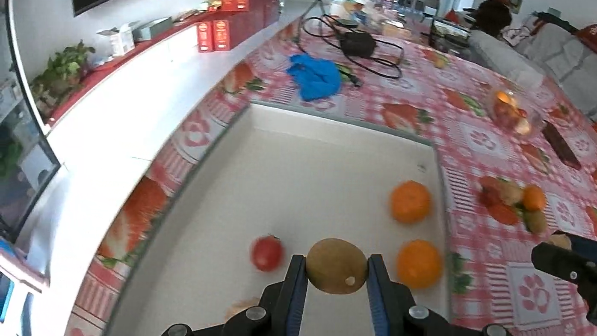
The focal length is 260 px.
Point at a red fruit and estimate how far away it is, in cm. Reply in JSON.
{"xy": [267, 251], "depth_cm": 17.0}
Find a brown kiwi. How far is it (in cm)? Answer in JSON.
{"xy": [336, 265], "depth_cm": 10.7}
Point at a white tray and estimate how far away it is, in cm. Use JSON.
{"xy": [302, 178], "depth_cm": 24.5}
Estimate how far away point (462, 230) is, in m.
0.234
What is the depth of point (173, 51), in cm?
146.7
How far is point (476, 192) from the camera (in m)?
0.271
